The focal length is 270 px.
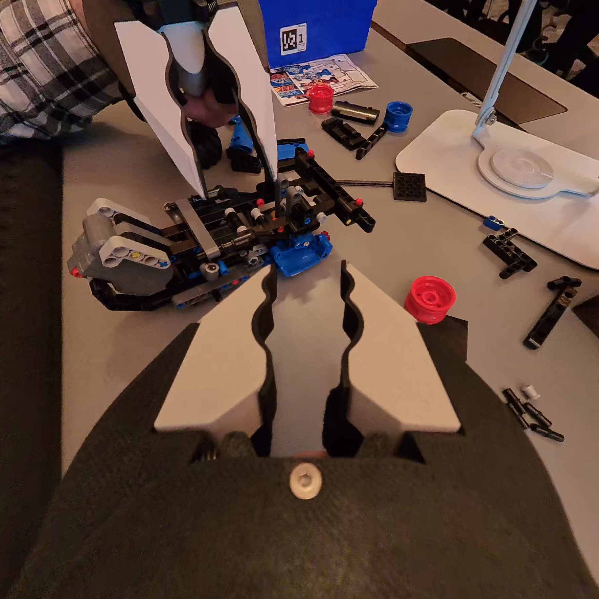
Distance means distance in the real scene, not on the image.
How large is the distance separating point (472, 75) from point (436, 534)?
0.567 m

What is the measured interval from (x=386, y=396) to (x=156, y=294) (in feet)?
0.552

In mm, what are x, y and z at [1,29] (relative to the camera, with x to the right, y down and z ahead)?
(-236, -215, 220)

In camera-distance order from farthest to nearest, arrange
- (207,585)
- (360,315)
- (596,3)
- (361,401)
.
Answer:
(596,3) → (360,315) → (361,401) → (207,585)

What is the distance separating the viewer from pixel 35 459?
6.13 inches

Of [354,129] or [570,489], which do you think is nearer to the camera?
[570,489]

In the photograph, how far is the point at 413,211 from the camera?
10.28 inches

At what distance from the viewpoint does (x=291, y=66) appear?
40.0 centimetres

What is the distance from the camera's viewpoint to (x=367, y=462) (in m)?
0.053

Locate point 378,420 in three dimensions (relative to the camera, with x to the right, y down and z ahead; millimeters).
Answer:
(20, 30, 67)

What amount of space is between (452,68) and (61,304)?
58.4 cm

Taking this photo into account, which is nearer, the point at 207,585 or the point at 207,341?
the point at 207,585

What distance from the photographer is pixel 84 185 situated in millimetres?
277

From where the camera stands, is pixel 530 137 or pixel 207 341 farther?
pixel 530 137

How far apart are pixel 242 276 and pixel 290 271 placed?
0.120ft

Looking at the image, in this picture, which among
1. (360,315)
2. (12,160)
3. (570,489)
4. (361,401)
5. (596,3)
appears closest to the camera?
(361,401)

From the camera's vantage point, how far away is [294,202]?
18.4 centimetres

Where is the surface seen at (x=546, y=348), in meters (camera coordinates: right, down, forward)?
(0.182, 0.035, 0.195)

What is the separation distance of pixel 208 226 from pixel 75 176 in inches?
8.13

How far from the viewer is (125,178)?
282mm

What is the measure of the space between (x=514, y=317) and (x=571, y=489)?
0.360 ft

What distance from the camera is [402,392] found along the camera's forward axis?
7.0 cm

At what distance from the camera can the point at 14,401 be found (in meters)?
0.164
